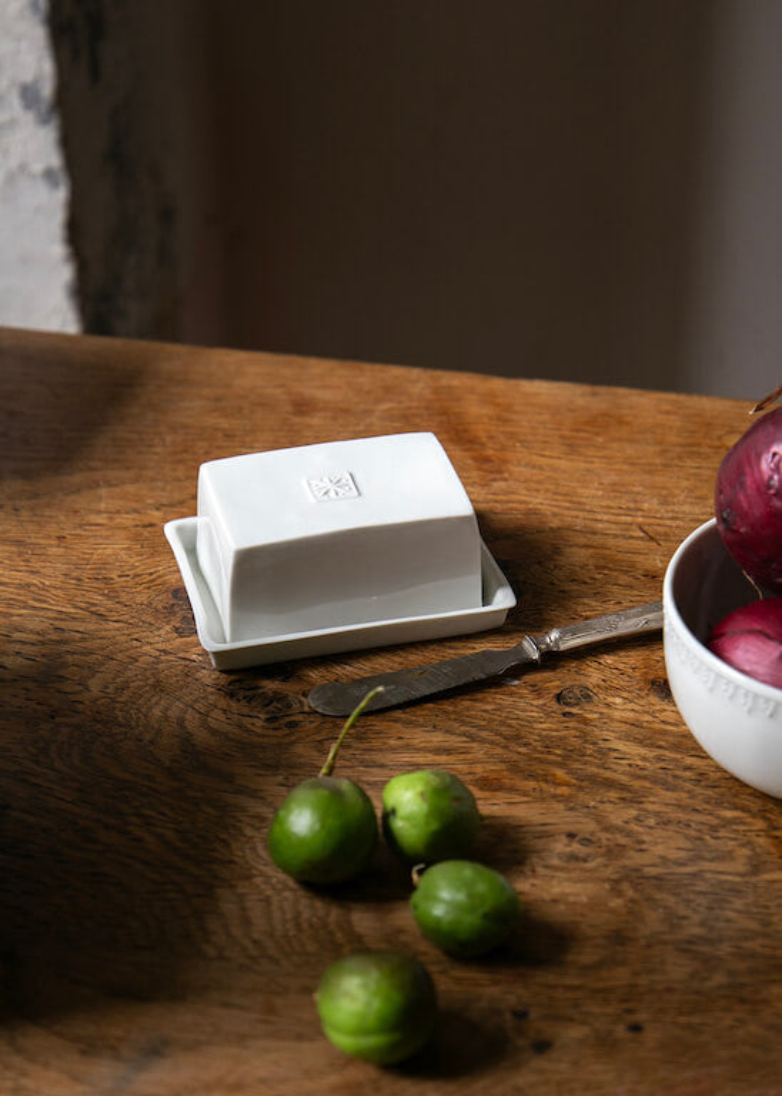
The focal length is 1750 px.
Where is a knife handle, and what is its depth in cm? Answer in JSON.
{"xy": [602, 628], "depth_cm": 90.2}
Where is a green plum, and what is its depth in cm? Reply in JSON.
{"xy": [326, 824], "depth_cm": 74.3}
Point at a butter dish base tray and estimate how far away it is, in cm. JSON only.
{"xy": [326, 637], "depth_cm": 88.7}
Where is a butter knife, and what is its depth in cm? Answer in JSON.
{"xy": [481, 664], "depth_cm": 87.7}
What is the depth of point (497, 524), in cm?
100.0
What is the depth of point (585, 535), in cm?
99.1
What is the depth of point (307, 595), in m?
0.89
